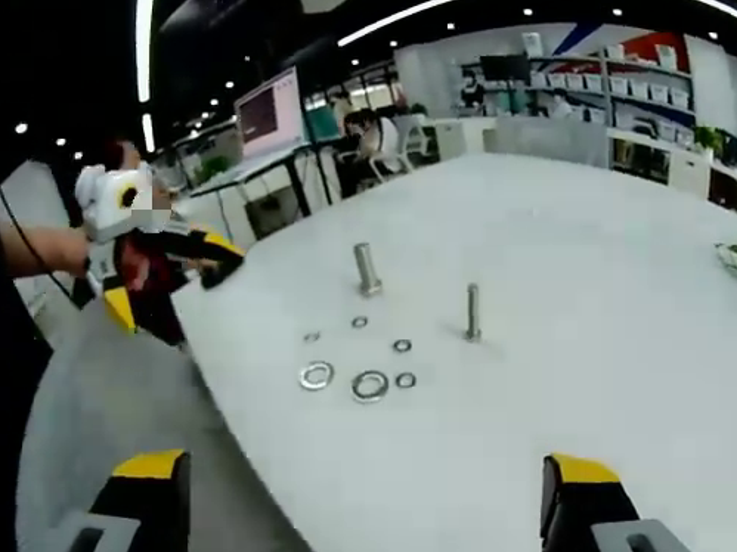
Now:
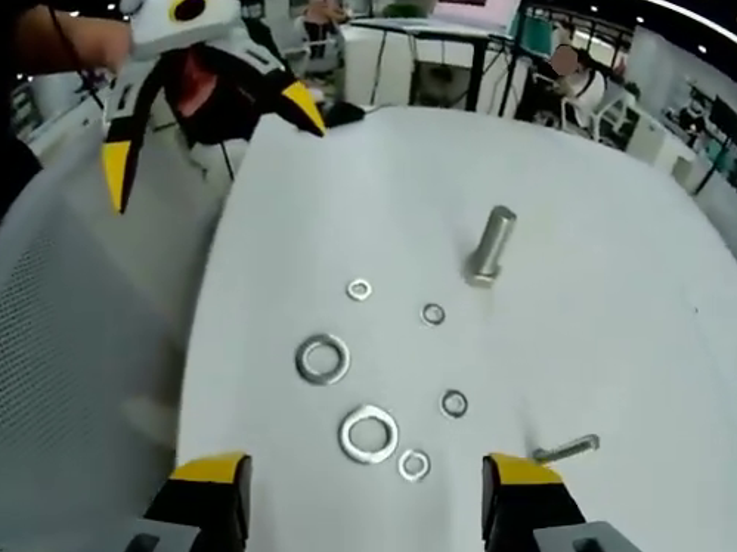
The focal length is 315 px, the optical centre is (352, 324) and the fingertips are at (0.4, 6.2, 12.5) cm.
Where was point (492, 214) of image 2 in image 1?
[355, 253]
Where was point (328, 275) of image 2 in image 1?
[288, 342]
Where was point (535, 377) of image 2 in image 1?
[442, 310]
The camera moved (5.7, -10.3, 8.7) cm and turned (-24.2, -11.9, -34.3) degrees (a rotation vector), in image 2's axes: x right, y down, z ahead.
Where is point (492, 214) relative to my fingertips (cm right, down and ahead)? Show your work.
In image 1: (355, 253)
Lens distortion: too large to triangulate
Depth by eye ≈ 19.1 cm
Right of the camera ≈ 9.6 cm
Down from the camera ≈ -7.5 cm
Offset = (right, down, depth) - fingertips = (9.6, -7.5, 19.1) - (0.4, 6.2, 12.5) = (9.2, -13.7, 6.6) cm
Between the fingers? no
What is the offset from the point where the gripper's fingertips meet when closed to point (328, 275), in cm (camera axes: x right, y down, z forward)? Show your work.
In image 1: (288, 342)
Lens distortion: small
With the camera's turn undone = (288, 342) rotated by (24.2, 11.9, 34.3) degrees = (391, 189)
Parallax in y = 189 - 275 = -86 px
Pixels from centre = 189 - 324 = -135 px
Depth = (focal length × move down - pixels from centre × move ahead) / parallax = (315 × (-10.3) - (-135) × 8.7) / (-86) = (-3244.5 - (-1174.5)) / (-86) = -2070 / (-86) = 24.1 cm
Right of the camera = (x - centre x) × depth / focal length = (328 - 352) × 24.1 / 315 = -1.8 cm
Down from the camera = (y - centre y) × depth / focal length = (275 - 324) × 24.1 / 315 = -3.7 cm
Offset = (right, down, depth) - fingertips = (-1.8, -3.7, 24.1) - (0.4, 6.2, 12.5) = (-2.2, -9.9, 11.6) cm
Between the fingers? no
